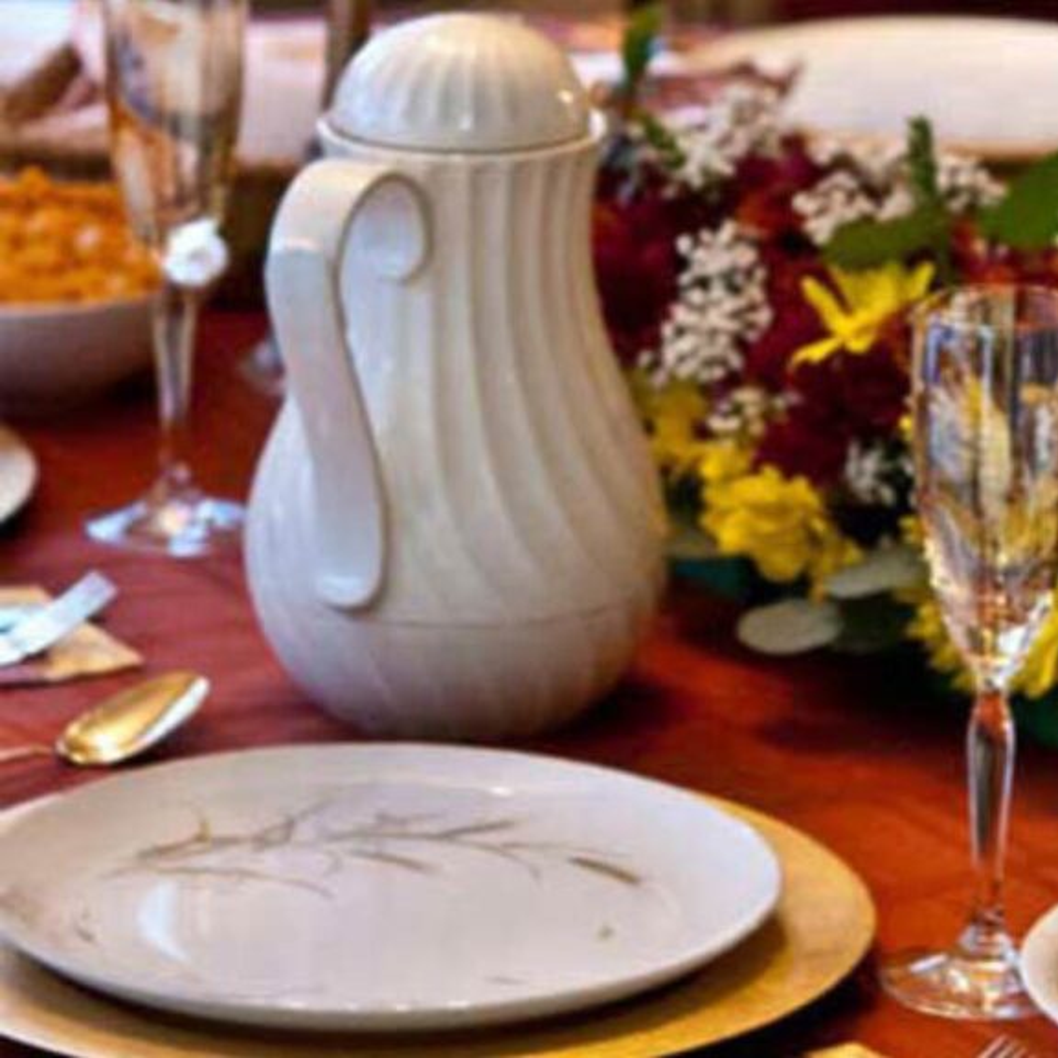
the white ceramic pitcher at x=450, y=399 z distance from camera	1.924 meters
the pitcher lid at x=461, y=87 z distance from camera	1.908 meters
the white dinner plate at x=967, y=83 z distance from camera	2.763 meters
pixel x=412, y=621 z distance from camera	1.914 meters
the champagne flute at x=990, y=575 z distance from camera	1.721 meters
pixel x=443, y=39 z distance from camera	1.912 meters
